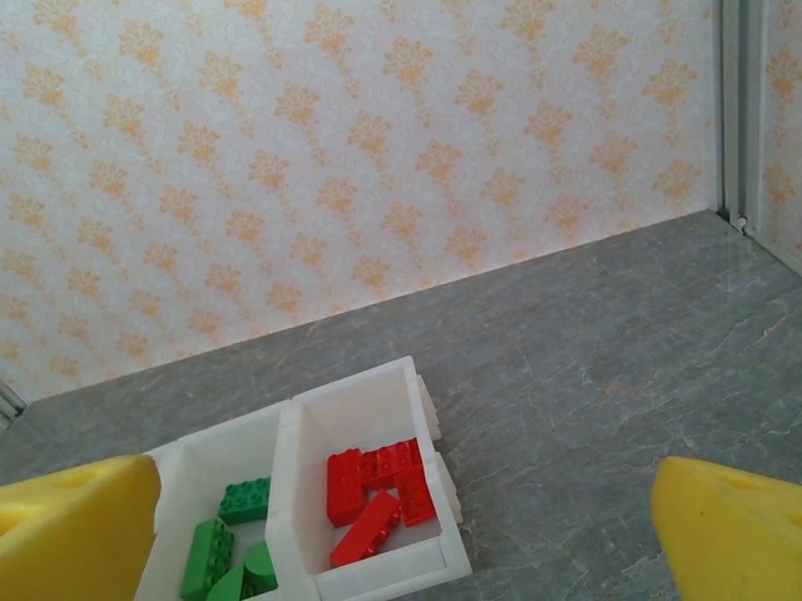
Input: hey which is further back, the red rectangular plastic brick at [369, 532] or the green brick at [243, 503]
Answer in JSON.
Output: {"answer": "green brick"}
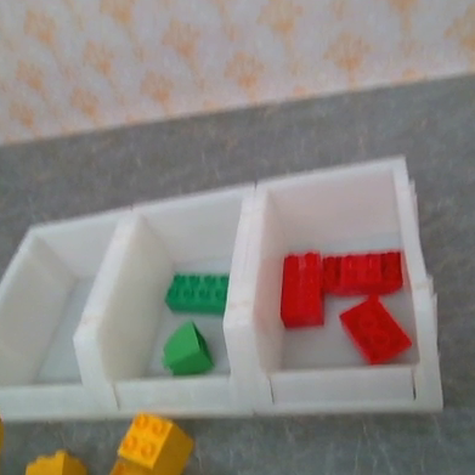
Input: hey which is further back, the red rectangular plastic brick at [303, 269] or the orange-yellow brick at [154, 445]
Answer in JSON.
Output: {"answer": "red rectangular plastic brick"}
